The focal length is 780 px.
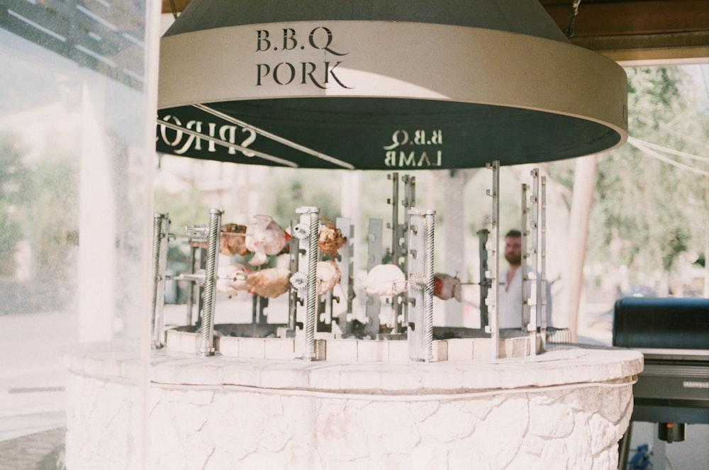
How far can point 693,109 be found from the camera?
36.3 feet

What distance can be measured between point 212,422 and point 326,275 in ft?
3.54

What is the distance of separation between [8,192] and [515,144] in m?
3.50

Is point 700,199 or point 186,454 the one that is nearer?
point 186,454

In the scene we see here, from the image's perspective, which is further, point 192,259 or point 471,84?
point 192,259

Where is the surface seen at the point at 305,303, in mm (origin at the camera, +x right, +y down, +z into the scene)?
(-231, 322, 3645)

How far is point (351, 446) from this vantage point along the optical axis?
3.42 meters

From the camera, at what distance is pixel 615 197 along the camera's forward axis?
561 inches

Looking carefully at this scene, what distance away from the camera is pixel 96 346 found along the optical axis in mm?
2311

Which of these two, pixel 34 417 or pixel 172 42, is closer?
pixel 34 417

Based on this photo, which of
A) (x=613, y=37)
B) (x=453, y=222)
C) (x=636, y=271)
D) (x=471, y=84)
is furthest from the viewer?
(x=636, y=271)

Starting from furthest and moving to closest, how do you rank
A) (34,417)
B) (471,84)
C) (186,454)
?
(186,454), (471,84), (34,417)

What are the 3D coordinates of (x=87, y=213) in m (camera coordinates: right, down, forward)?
(-0.77, -0.06, 2.23)

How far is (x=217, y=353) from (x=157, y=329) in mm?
466

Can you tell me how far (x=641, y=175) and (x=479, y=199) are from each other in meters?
6.28

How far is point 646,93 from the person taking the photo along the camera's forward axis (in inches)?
449

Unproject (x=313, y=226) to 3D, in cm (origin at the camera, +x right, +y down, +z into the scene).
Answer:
(-20, -4, 368)

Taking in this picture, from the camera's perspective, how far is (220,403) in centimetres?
355

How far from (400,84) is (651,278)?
527 inches

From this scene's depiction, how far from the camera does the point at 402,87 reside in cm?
295

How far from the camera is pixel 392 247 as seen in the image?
5148 millimetres

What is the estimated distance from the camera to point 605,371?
3.81m

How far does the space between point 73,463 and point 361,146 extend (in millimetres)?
3932
